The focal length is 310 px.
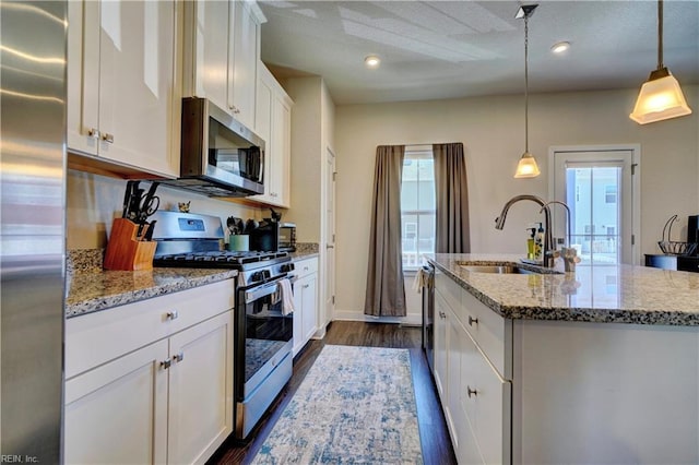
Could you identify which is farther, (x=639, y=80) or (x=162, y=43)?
(x=639, y=80)

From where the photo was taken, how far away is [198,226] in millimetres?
2168

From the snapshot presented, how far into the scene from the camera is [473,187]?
385 centimetres

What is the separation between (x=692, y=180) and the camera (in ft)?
11.5

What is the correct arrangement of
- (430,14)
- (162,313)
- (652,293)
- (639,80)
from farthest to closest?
1. (639,80)
2. (430,14)
3. (162,313)
4. (652,293)

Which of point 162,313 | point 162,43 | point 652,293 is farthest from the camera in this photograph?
point 162,43

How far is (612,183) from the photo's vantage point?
3.65 metres

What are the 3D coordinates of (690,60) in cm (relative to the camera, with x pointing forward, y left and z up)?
(302, -331, 167)

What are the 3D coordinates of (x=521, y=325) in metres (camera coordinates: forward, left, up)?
(0.78, -0.43, -0.23)

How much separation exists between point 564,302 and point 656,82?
1.40 meters

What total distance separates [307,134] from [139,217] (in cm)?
208

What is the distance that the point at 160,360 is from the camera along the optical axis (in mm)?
1086

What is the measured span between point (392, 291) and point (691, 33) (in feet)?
11.6

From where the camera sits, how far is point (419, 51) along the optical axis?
2.86 m

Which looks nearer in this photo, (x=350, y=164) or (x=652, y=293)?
(x=652, y=293)

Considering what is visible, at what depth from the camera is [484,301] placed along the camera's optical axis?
0.92 metres

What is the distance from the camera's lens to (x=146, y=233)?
1573 mm

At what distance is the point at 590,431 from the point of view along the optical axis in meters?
0.75

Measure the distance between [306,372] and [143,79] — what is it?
2.14 metres

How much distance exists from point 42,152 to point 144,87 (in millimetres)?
1050

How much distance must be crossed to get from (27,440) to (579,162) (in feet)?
15.3

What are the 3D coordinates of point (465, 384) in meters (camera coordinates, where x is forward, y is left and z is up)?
(1.24, -0.46, -0.60)

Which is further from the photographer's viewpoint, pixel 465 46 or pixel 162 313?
pixel 465 46
